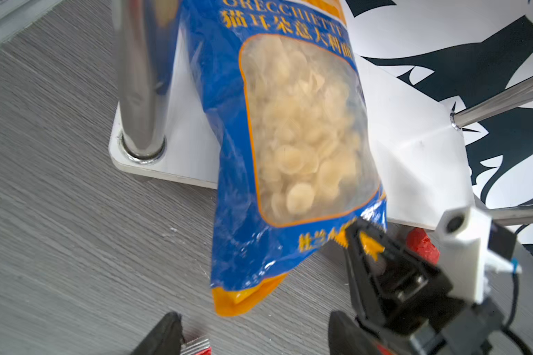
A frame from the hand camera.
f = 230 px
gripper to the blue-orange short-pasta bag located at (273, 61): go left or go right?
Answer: Looks like right.
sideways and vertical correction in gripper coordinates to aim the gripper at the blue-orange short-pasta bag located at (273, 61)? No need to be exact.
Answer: Move 2 cm to the right and 9 cm up.
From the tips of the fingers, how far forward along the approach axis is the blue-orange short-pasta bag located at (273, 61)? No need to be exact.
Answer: 12 cm from the fingertips.
